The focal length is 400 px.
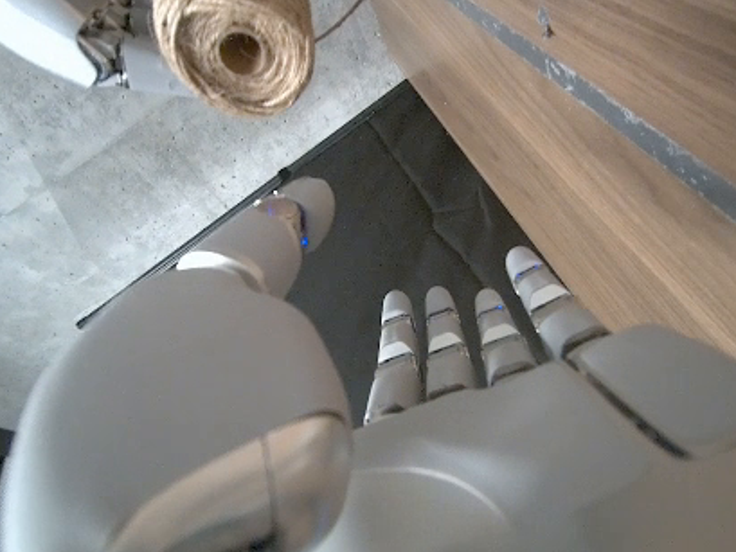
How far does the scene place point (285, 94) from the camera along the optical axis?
0.674 feet

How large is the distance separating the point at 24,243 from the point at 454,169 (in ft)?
3.175

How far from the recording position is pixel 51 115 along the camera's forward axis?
81.7 centimetres

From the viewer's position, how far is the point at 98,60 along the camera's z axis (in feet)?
0.711

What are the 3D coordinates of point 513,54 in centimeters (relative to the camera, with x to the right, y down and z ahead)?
(12.5, -17.2, 34.2)

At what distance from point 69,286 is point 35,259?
0.312ft

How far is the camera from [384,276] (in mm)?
621

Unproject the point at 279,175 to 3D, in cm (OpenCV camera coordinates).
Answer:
(-19.6, -20.8, 93.5)

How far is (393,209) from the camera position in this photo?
70.1 cm

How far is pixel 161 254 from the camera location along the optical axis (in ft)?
3.536

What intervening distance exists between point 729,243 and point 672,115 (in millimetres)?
70

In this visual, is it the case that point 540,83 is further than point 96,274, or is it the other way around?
point 96,274

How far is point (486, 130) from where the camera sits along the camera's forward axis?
0.502 m

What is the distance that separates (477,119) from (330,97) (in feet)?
1.710

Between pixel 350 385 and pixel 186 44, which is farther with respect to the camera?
pixel 350 385

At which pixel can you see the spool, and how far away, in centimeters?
(238, 31), 17.9 centimeters

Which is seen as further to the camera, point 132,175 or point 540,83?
point 132,175

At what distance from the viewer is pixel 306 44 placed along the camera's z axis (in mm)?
188
